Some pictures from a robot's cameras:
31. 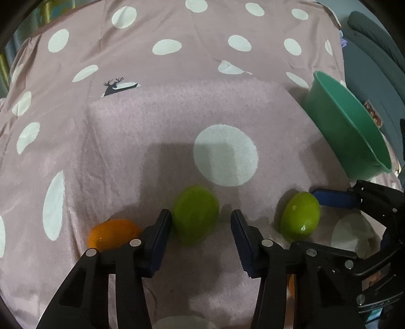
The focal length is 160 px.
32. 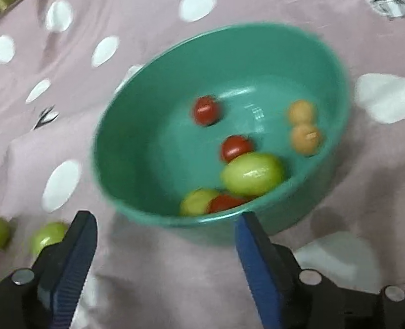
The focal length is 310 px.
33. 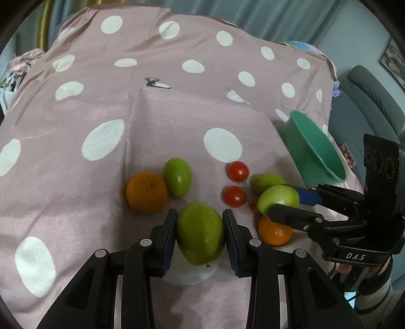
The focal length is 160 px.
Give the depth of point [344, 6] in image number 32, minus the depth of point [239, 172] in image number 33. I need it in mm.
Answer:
143 mm
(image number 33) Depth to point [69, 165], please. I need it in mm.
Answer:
145 mm
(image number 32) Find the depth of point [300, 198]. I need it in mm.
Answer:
183 mm
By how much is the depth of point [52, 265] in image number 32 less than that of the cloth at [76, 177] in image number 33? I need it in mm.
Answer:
63 mm
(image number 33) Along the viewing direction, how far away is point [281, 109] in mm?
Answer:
484 mm
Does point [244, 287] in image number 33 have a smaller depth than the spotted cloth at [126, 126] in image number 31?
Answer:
Yep
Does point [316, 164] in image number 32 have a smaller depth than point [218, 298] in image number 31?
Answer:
Nope
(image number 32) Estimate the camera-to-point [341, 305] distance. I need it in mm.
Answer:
66 mm
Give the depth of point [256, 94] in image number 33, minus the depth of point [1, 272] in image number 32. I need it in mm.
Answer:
160 mm
